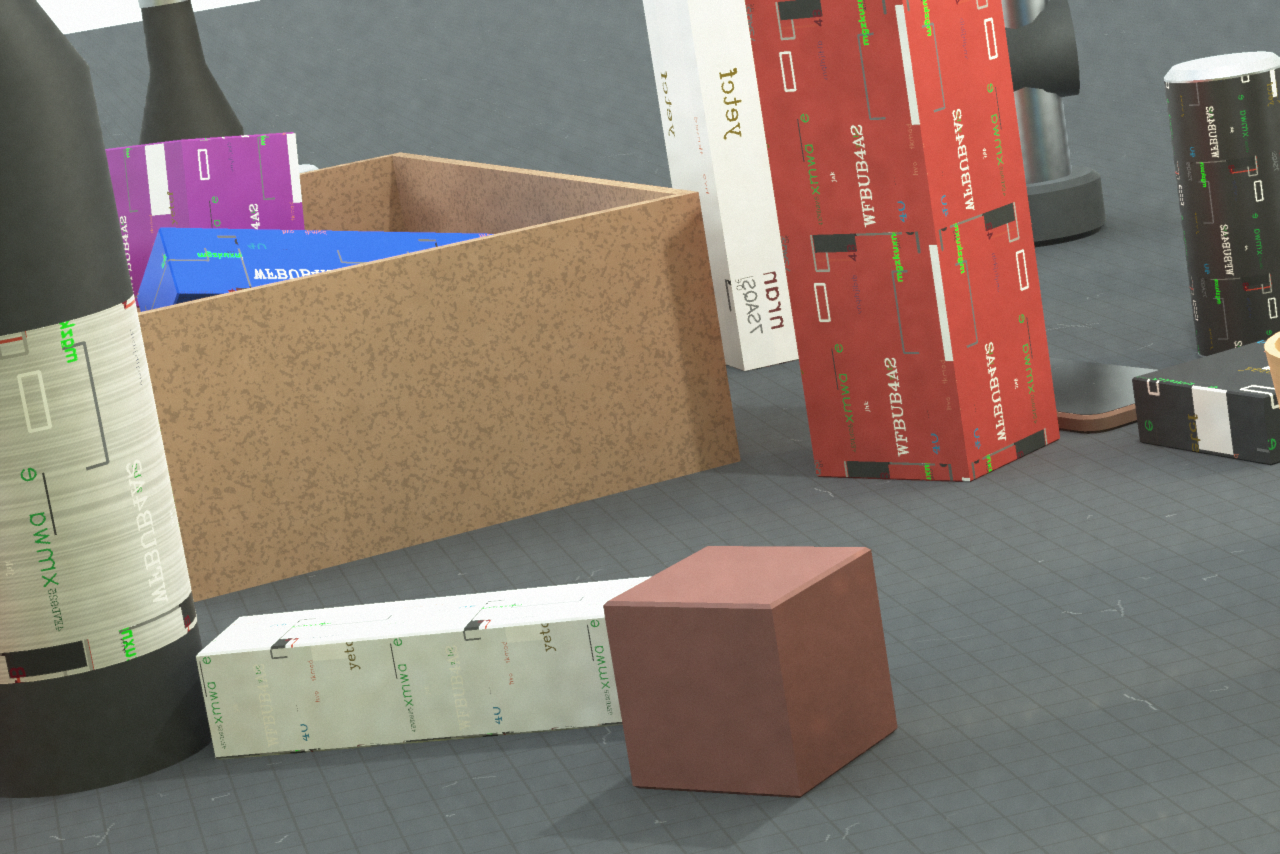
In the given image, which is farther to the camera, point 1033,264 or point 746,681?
point 1033,264

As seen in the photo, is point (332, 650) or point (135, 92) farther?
point (135, 92)

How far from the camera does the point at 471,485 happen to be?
1315mm

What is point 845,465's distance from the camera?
1.299m

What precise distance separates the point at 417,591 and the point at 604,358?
157 millimetres

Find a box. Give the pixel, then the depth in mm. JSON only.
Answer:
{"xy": [412, 671], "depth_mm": 1024}

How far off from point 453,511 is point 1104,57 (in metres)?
1.473

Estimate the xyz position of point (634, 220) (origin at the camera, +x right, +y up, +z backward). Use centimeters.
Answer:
(-0.2, 8.8, -133.0)

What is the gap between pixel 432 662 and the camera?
40.23 inches

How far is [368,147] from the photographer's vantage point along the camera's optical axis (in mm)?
2901

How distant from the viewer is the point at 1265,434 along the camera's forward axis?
1.207 metres

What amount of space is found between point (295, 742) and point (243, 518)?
250 millimetres

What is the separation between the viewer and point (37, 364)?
3.315ft

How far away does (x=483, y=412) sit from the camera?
131.3 centimetres

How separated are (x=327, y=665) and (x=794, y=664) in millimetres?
190

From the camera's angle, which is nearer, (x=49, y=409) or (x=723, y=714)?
(x=723, y=714)

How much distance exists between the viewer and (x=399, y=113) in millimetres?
3178

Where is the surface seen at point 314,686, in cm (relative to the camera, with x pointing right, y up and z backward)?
(-10.8, -8.6, -103.3)
